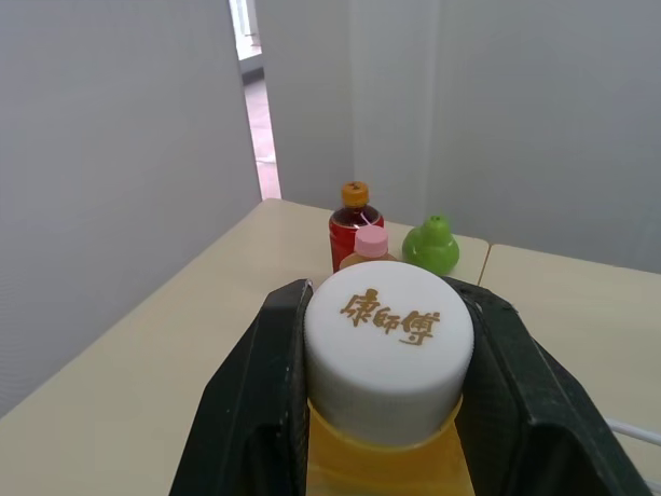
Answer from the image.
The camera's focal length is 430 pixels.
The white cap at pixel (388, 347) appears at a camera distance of 7.0 centimetres.
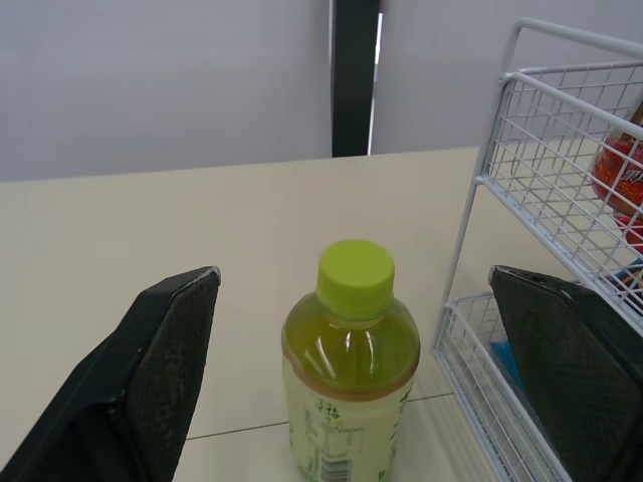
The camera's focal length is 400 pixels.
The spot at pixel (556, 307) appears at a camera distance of 7.5 centimetres.
